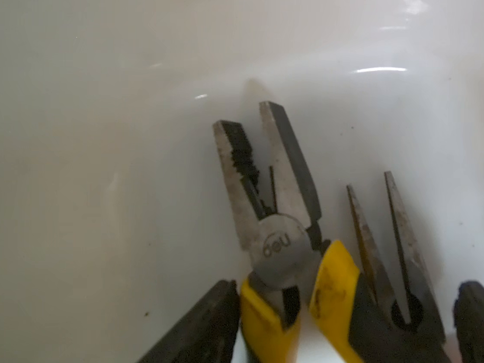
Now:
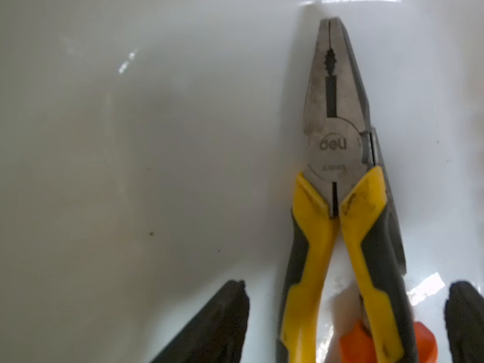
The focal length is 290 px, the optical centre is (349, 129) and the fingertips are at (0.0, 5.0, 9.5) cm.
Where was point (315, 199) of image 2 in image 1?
[264, 314]
